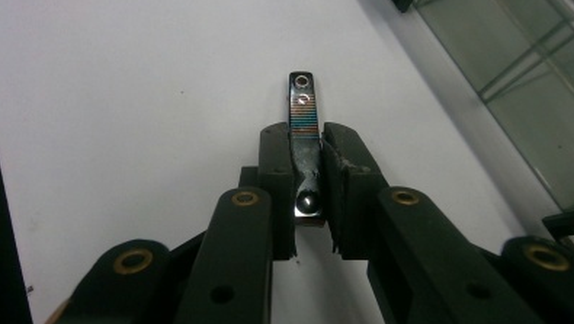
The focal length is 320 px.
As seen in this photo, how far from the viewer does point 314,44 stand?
127 mm

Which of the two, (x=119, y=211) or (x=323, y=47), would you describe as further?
(x=323, y=47)

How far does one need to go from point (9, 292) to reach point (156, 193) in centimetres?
5.3

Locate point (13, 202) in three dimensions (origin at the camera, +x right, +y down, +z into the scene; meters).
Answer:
(-0.094, 0.014, 0.107)

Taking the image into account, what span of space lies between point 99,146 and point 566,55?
0.146 meters

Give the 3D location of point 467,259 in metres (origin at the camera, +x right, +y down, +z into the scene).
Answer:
(0.032, 0.017, 0.056)

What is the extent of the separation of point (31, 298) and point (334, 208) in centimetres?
9.9

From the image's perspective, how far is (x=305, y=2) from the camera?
133 millimetres

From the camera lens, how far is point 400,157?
0.114 metres

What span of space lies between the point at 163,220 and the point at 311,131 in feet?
0.189

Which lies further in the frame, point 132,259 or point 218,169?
point 218,169

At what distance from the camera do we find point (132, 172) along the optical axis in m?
0.111

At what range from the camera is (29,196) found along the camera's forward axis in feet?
0.354

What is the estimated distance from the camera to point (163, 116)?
0.384 ft

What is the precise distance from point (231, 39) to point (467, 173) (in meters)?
0.103

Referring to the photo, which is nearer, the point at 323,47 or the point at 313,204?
the point at 313,204

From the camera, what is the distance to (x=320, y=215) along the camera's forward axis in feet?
0.296

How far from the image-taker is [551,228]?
10.2 centimetres

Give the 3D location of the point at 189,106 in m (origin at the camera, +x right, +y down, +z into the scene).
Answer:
(-0.037, -0.021, 0.118)

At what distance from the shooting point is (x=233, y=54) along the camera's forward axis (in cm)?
12.5

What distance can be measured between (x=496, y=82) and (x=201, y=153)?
0.346ft

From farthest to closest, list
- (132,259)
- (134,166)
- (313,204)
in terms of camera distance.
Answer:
(134,166) > (313,204) > (132,259)

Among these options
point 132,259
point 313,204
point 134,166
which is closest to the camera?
point 132,259
